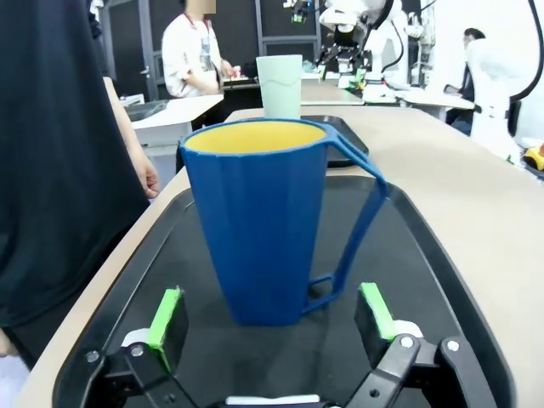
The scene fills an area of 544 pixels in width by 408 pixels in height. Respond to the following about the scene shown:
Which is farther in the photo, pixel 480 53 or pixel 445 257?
pixel 480 53

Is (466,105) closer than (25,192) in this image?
No

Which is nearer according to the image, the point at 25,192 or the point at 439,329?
the point at 439,329

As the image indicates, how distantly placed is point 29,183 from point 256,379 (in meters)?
0.329

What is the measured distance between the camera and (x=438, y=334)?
16.3 cm

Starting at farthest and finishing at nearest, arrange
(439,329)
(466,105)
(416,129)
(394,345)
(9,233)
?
(466,105) > (416,129) > (9,233) > (439,329) > (394,345)

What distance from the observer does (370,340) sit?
11.0cm

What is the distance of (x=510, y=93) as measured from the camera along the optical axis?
2.178ft

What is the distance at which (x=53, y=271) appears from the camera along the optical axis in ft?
1.023

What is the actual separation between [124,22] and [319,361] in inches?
214.42

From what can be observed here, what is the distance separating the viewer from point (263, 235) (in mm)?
145

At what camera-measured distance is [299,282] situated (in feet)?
0.562

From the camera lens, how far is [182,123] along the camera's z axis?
95.5 centimetres

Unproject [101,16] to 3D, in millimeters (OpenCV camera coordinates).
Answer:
(-2799, -3173, 3815)

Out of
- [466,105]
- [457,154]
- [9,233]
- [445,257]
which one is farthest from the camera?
[466,105]

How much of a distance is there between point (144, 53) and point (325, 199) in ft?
16.438

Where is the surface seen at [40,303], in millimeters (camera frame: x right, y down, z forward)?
(-284, 116, 290)

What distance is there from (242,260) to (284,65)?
0.454m

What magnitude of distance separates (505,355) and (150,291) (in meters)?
0.257

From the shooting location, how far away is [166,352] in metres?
0.098

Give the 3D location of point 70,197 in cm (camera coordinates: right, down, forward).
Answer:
(-26.0, -1.5, 34.1)

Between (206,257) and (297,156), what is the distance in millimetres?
155

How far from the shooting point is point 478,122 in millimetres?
737
